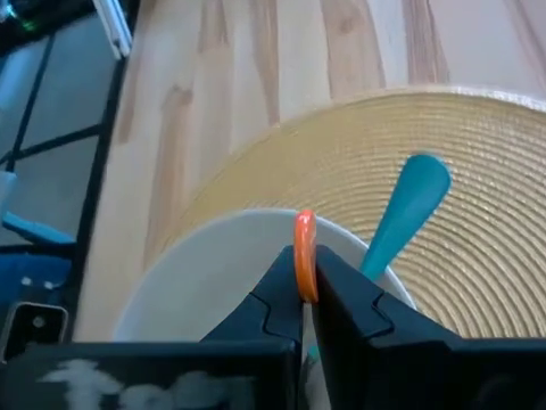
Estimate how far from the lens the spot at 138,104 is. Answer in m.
0.39 m
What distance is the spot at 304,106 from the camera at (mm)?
301 mm
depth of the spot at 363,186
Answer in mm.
250 mm
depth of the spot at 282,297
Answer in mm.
73 mm
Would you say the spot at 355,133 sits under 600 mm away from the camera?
yes
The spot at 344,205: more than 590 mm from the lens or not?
no
